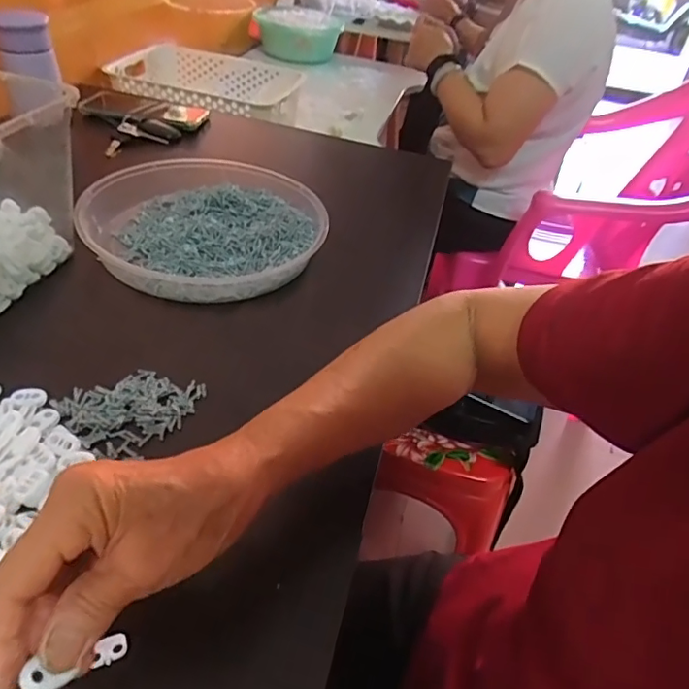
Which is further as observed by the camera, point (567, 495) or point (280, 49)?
point (280, 49)

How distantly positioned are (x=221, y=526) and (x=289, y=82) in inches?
38.51

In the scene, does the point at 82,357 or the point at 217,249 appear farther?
the point at 217,249

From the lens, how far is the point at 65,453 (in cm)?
34.4

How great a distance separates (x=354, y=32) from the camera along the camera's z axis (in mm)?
1645

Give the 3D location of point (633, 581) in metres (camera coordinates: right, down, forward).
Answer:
(0.130, 0.107, 0.247)

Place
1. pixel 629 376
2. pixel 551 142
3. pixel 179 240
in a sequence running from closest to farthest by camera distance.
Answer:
pixel 629 376, pixel 179 240, pixel 551 142

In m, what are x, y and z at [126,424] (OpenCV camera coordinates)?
(-0.148, 0.054, 0.372)

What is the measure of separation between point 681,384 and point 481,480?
0.570 metres

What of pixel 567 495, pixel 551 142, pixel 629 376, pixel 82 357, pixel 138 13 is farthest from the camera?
pixel 138 13

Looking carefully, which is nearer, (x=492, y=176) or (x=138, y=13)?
(x=492, y=176)

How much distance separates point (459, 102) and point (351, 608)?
38.27 inches

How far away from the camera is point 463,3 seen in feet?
6.618

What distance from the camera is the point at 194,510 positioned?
22.9cm

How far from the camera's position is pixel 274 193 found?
624 millimetres

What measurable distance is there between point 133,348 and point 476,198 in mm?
908

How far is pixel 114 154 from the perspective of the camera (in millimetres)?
687

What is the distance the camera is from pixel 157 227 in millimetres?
553

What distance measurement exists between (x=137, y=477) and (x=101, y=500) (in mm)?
16

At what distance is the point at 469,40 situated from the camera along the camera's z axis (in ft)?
5.842

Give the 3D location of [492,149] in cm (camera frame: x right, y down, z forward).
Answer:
(27.9, -36.6, 103.0)

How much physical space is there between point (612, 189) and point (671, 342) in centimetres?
241.0

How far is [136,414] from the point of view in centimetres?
37.8
